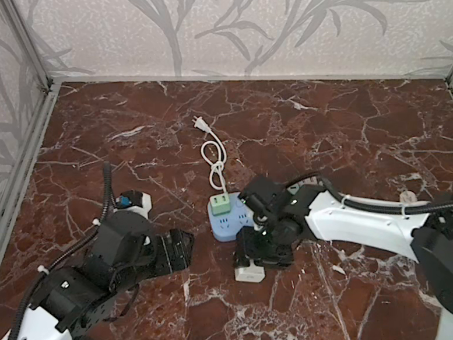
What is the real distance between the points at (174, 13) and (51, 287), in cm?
75.8
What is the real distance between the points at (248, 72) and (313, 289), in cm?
63.8
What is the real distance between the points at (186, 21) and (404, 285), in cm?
80.3
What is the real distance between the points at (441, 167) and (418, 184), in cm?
9.0
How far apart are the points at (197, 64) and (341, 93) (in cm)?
42.0
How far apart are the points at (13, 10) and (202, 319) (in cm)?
84.7
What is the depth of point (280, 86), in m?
1.233
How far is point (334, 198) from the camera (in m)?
0.631
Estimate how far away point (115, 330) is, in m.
0.814
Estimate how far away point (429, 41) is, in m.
1.200
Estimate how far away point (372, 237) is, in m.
0.565
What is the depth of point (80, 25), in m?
1.135
